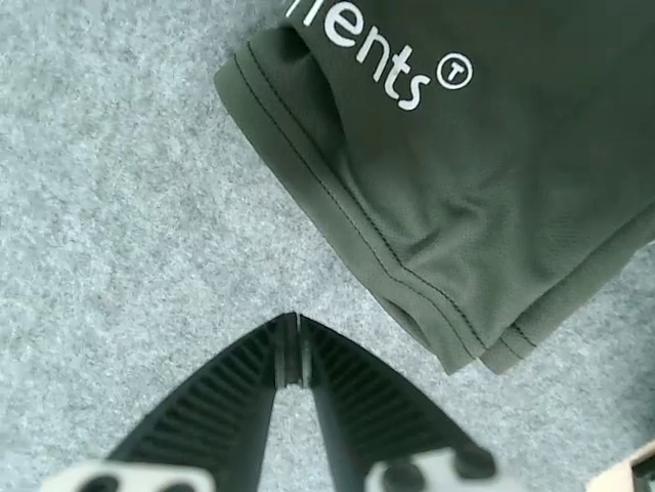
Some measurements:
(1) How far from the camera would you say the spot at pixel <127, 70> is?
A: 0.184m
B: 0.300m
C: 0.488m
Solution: A
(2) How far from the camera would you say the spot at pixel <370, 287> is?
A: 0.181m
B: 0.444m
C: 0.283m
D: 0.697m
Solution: A
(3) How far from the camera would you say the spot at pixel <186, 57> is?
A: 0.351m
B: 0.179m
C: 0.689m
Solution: B
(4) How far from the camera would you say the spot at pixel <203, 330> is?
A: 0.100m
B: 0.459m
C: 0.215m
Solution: C
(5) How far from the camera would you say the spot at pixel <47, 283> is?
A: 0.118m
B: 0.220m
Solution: B
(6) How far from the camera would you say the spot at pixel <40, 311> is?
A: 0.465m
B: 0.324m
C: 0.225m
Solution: C
